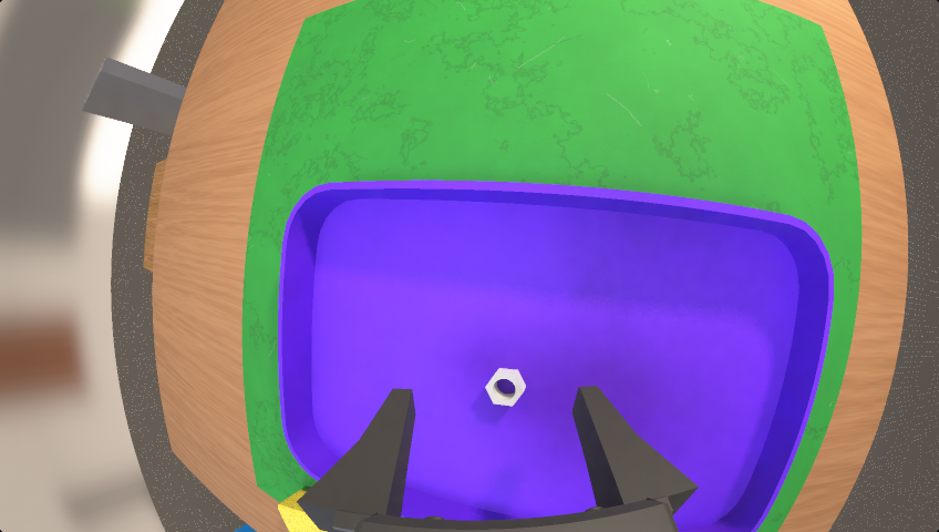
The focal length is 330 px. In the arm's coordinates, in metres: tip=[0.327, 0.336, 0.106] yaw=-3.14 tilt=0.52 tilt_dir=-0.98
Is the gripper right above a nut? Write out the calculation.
Nut: pixel (498, 394)
Spot straight below the gripper: (511, 377)
Gap right in the picture: about -0.007 m
Gap up in the picture: about -0.010 m
Picture right, in the arm's axes = (cos(yaw), sin(yaw)) = (cos(-3.14), sin(-3.14)) = (-1.000, -0.002)
Picture up, in the arm's axes = (-sin(yaw), cos(yaw)) = (0.002, -1.000)
Move = gap right * picture right + gap up * picture up = -0.007 * (-1.000, -0.002) + (-0.010) * (0.002, -1.000) = (0.007, 0.010) m
New position = tip + move = (0.327, 0.336) + (0.007, 0.010) = (0.334, 0.346) m
Distance to move = sqrt(0.007^2 + 0.010^2) = 0.012 m
Lined up (within 0.02 m)? 0.012 < 0.02, so yes
